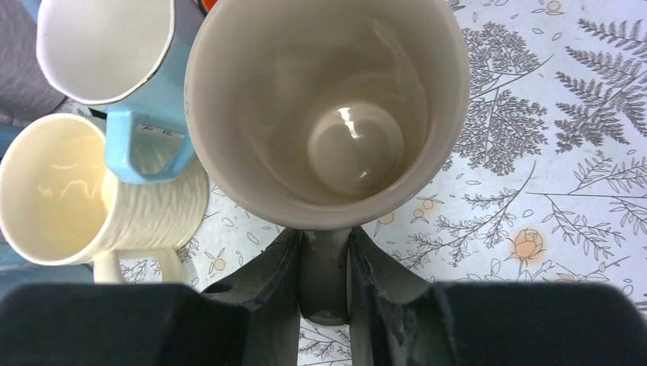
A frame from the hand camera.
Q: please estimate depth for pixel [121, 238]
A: 0.197 meters
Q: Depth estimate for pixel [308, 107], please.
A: 0.160 meters
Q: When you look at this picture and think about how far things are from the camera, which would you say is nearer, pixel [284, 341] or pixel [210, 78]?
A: Pixel [284, 341]
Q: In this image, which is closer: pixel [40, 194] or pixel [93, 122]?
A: Pixel [93, 122]
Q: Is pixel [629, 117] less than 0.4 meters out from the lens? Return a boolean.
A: True
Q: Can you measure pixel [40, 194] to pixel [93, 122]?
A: 0.079 meters
